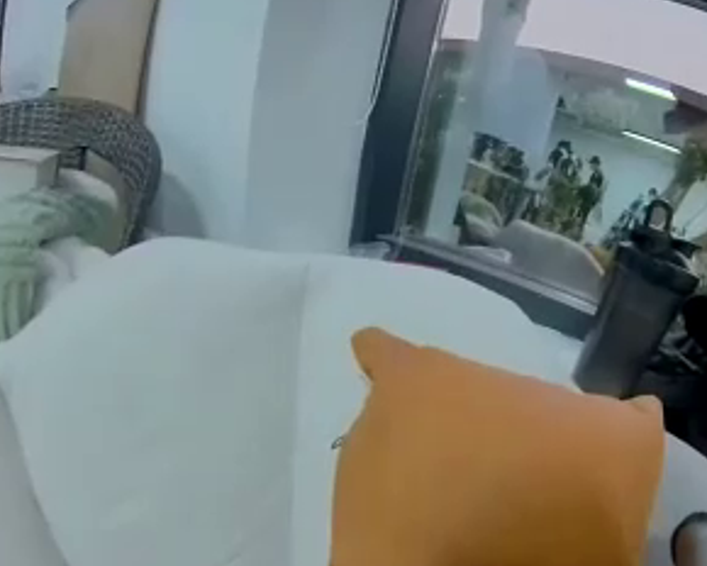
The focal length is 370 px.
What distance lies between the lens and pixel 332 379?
258 millimetres

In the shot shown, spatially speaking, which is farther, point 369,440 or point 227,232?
point 227,232

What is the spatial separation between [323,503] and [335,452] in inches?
1.57

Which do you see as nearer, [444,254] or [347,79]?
[347,79]

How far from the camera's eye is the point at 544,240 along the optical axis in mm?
972

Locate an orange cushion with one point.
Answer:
(498, 484)

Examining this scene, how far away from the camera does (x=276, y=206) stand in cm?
58.6

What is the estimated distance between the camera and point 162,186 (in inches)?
27.77

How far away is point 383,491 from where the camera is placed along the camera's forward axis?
129mm

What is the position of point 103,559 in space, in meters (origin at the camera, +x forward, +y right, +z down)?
(0.195, -0.193, 0.179)

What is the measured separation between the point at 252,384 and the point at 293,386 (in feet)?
0.097

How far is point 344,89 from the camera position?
61.7 cm

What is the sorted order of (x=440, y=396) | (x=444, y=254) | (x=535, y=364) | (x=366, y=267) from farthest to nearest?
(x=444, y=254) > (x=366, y=267) > (x=535, y=364) > (x=440, y=396)

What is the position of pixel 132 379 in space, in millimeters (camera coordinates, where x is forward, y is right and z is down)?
(238, -154, 57)

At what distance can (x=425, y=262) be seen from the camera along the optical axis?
27.79 inches

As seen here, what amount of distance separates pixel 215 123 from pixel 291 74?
5.06 inches

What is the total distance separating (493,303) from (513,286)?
0.376m

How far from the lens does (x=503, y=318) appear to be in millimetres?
276
